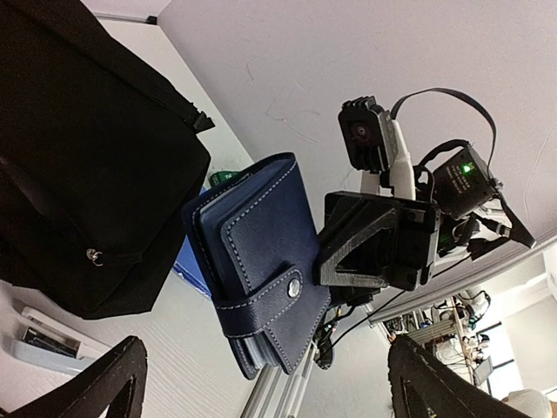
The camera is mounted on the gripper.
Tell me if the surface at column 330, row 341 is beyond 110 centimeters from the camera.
Nope.

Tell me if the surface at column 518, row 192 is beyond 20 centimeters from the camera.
Yep.

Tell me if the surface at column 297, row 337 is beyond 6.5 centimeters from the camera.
Yep.

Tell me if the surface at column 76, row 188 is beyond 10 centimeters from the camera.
Yep.

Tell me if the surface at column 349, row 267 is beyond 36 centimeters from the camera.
Nope.

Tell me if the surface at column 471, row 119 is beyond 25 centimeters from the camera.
Yep.

